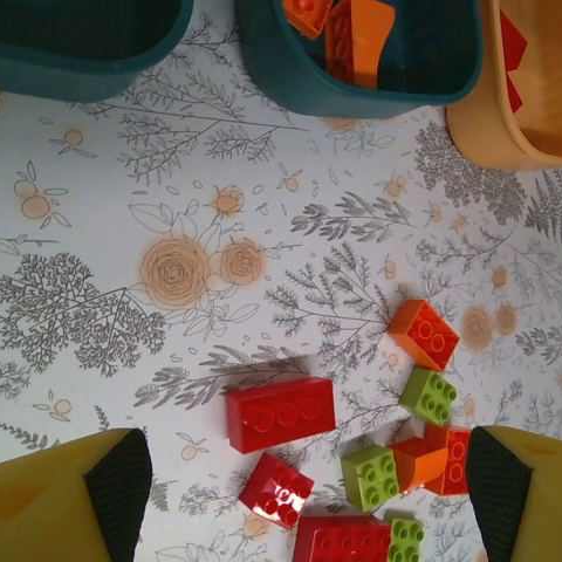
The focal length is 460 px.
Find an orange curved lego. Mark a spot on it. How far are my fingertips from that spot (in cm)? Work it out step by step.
Where the fingertips would meet: pixel (307, 448), depth ≈ 9.4 cm
Orange curved lego: pixel (420, 463), depth ≈ 30.9 cm
Forward = object depth - fingertip depth = 30.9 - 9.4 = 21.5 cm
Right of the fingertips ≈ 8.1 cm
Down from the fingertips ≈ 8.9 cm
Straight-line distance = sqrt(forward^2 + right^2 + down^2) = sqrt(21.5^2 + 8.1^2 + 8.9^2) = 24.6 cm
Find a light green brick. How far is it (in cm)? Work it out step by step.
Location: (369, 468)
Edges: (344, 482), (396, 473)
Size in pixels = sqrt((396 - 344)^2 + (482 - 473)^2) = 53 px
Physical size ≈ 3.6 cm
Depth = focal length * physical size / size in pixels = 460 * 3.6 / 53 = 31.2 cm
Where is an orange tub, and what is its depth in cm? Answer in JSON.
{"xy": [561, 128], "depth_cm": 43.5}
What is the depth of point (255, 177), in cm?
29.1
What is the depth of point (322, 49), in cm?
31.6
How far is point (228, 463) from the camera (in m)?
0.27
